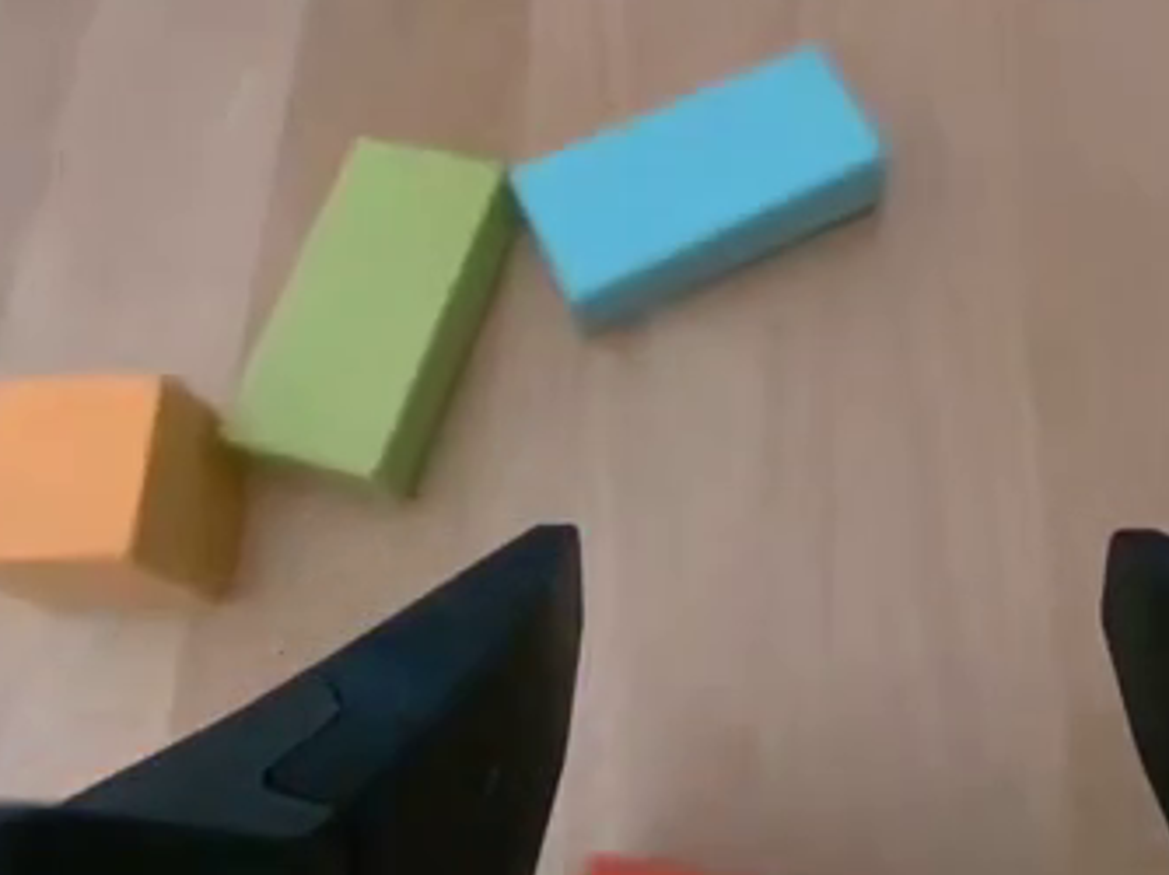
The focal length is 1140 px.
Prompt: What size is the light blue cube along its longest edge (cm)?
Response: 6.0 cm

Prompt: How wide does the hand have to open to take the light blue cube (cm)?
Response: 3.1 cm

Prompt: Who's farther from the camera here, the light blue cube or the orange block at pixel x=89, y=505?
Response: the light blue cube

